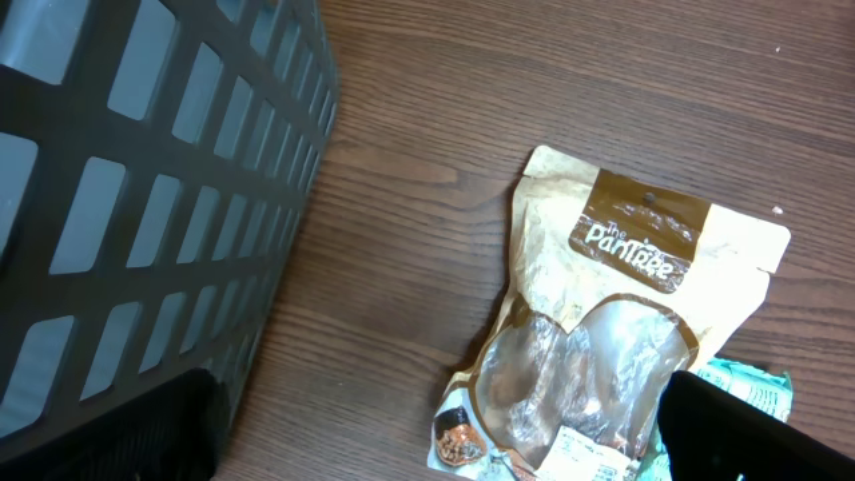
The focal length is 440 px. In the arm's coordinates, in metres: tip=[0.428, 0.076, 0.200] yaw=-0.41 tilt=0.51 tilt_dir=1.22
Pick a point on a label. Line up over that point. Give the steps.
Label: at (639, 225)
Going straight down, the gripper lands at: (436, 305)
Offset right in the image ≈ 0.123 m
Offset up in the image ≈ 0.053 m
Image right, in the arm's axes = (cos(yaw), sin(yaw)) = (cos(-0.41), sin(-0.41)) = (0.917, -0.399)
Image up, in the arm's axes = (-sin(yaw), cos(yaw)) = (0.399, 0.917)
Move = offset right * image right + offset up * image up = 0.123 * (0.917, -0.399) + 0.053 * (0.399, 0.917) = (0.134, 0.000) m
Target = tip + move = (0.428, 0.076) + (0.134, 0.000) = (0.562, 0.076) m
Length of the move = sqrt(0.134^2 + 0.000^2) = 0.134 m
Lined up already (within 0.02 m)? 0.134 >= 0.02, so no
